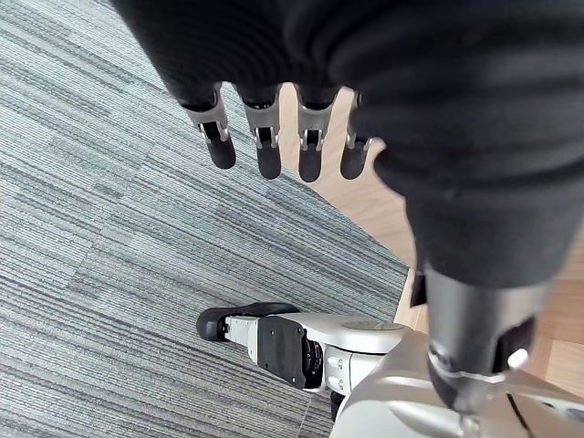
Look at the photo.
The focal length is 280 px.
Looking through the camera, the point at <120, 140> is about 52 centimeters away.
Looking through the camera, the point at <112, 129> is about 52 centimeters away.
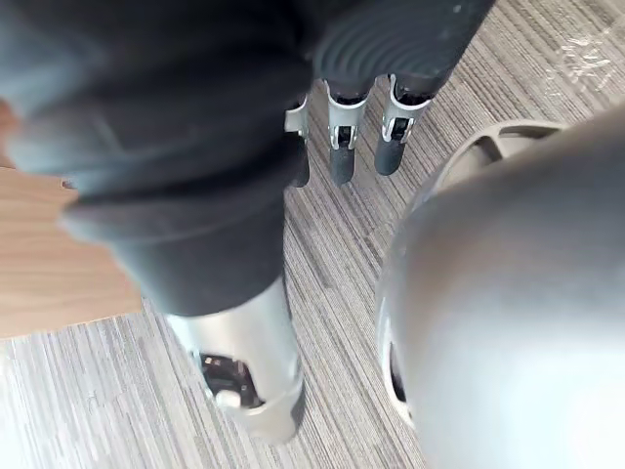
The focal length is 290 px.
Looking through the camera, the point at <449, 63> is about 7 centimeters away.
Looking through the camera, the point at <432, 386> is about 7 centimeters away.
